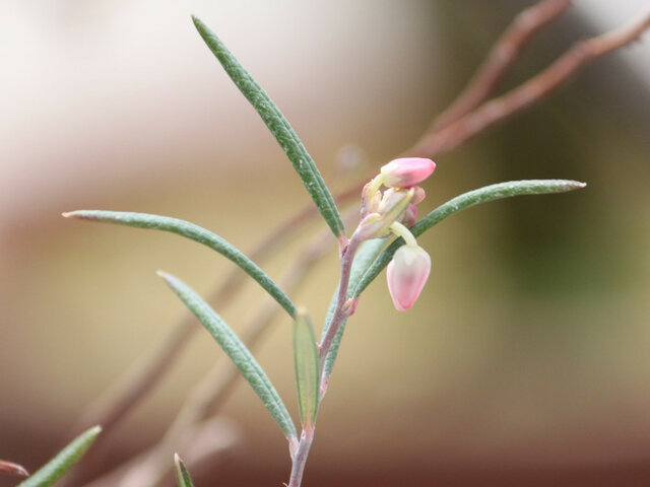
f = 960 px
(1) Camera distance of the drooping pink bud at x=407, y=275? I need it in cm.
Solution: Depth: 8.6 cm.
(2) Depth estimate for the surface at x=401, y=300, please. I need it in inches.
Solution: About 3.5 in.
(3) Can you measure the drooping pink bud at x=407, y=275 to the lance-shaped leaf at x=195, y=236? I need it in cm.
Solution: Roughly 2.0 cm in a straight line.
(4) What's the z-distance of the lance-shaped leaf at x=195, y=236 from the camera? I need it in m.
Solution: Depth: 0.087 m.
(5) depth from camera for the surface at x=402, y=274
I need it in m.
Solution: The depth is 0.086 m.
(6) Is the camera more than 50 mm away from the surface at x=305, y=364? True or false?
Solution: true
